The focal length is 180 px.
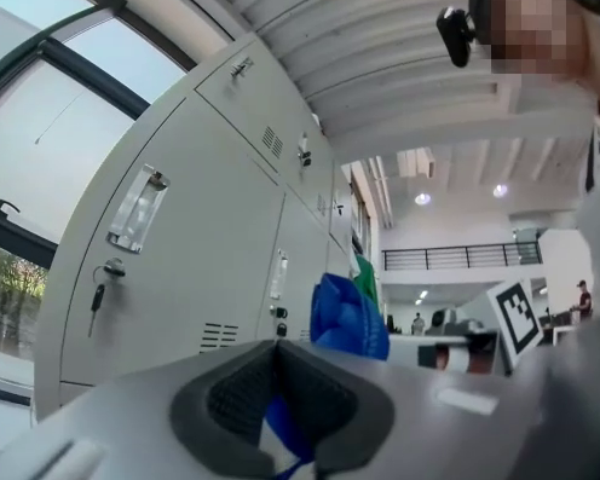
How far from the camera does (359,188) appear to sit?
5505 millimetres

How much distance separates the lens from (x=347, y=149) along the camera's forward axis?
5.800 feet

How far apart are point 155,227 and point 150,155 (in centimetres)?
9.7

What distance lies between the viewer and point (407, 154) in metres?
4.795

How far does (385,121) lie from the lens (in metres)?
1.610

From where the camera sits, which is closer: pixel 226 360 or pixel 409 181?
pixel 226 360

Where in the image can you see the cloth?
(288,424)

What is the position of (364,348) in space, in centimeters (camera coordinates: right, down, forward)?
(4.1, 6.5, 10.0)

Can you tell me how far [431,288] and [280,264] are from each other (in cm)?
730.0

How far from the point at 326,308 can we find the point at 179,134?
0.972 ft

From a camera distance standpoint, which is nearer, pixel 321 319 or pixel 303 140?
pixel 321 319

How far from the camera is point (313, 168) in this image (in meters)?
0.618

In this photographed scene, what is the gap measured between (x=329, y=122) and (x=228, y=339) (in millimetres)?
2084

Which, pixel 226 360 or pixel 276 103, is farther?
pixel 276 103

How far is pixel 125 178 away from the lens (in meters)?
0.149

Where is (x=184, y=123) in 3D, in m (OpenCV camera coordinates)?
(-0.169, -0.182, 0.219)

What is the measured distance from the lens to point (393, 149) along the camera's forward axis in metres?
1.664

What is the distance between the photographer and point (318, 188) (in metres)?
0.638
